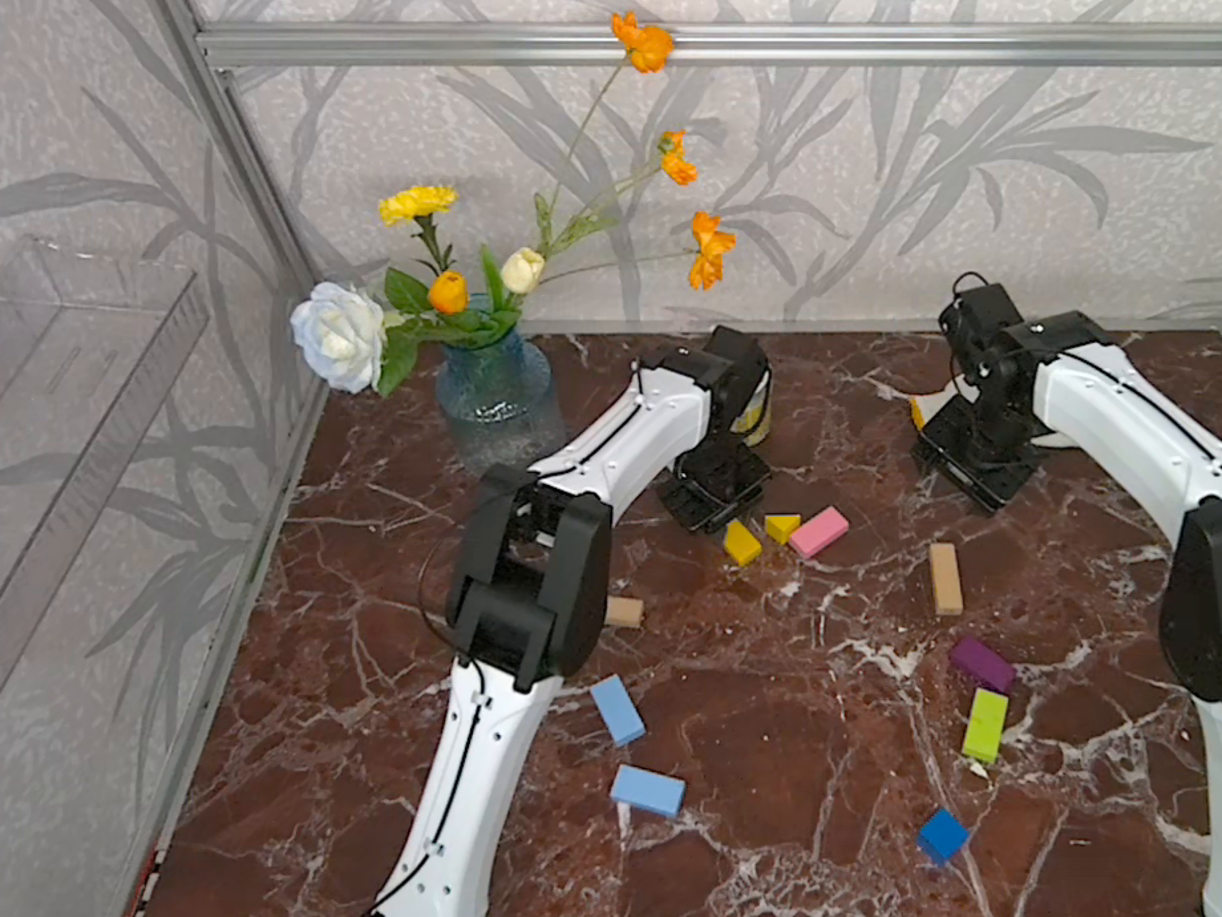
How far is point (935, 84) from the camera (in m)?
1.028
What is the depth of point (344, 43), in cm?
95.0
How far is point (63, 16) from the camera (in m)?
0.809
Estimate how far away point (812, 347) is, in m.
1.223
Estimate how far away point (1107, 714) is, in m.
0.920
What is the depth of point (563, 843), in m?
0.842
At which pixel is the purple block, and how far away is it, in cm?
(988, 663), 94.8 cm
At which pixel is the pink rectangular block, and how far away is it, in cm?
(818, 533), 103.4 cm
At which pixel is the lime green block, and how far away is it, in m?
(983, 736), 0.894 m
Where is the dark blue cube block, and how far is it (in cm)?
(942, 836), 83.9 cm
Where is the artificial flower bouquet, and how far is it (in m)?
(347, 336), 0.760 m
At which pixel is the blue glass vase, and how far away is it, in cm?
(506, 382), 101.2 cm
